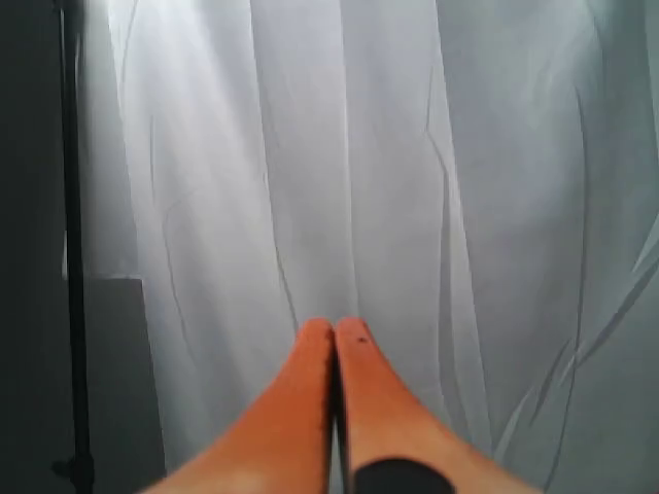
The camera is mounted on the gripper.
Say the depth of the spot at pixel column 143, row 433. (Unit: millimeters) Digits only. 704
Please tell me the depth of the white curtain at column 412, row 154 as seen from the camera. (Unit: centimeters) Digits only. 65.6
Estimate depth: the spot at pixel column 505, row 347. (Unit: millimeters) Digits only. 675
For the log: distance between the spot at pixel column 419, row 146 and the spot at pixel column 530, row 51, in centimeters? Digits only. 18.3
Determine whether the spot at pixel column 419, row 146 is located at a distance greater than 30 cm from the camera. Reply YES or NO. YES
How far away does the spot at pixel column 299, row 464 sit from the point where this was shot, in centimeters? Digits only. 6.3
